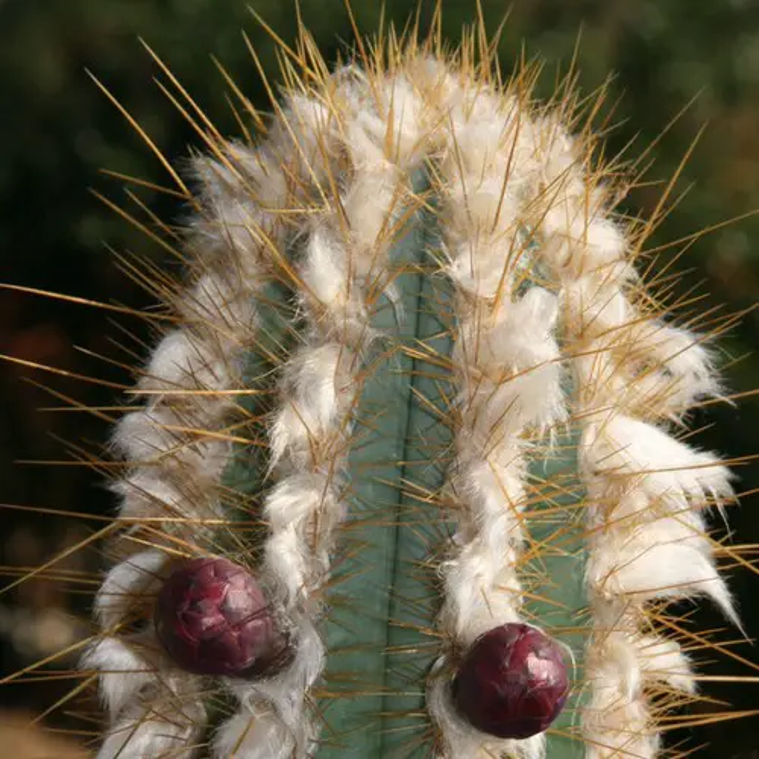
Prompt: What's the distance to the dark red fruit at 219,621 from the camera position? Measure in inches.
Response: Approx. 11.5 in

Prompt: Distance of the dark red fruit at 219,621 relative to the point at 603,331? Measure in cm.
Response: Approx. 9.7 cm

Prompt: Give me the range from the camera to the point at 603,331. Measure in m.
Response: Approx. 0.327 m

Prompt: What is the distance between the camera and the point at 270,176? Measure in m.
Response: Approx. 0.339 m

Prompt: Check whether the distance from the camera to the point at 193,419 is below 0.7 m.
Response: Yes

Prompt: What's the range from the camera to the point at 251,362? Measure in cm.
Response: Approx. 32.2 cm

